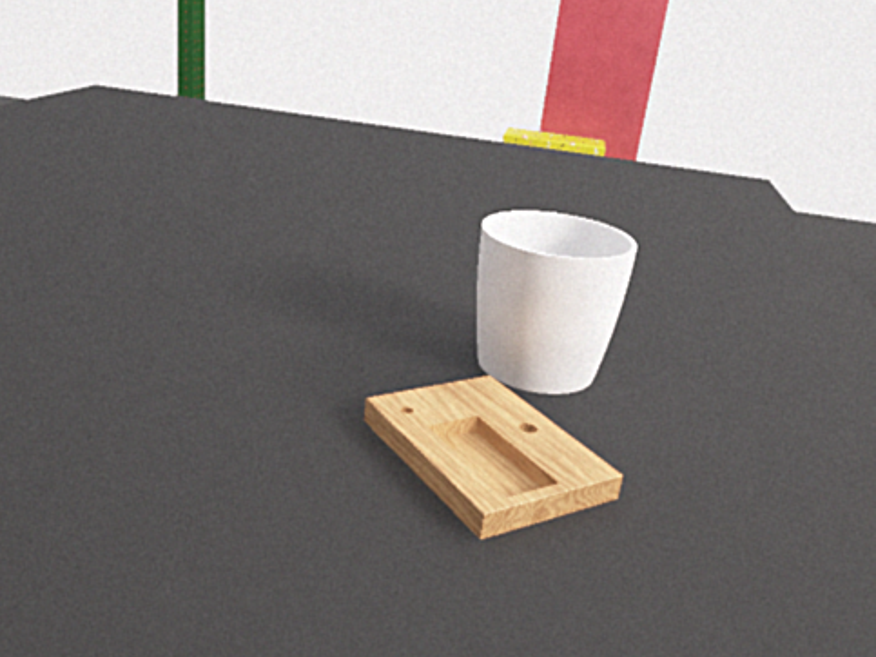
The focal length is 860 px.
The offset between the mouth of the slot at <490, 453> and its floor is 0.4 inches.
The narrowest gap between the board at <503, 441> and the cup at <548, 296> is 0.7 inches.
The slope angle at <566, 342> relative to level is 83°.
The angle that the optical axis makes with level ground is 23°.
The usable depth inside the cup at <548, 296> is 3.1 inches.
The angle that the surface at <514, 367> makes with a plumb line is 10°.
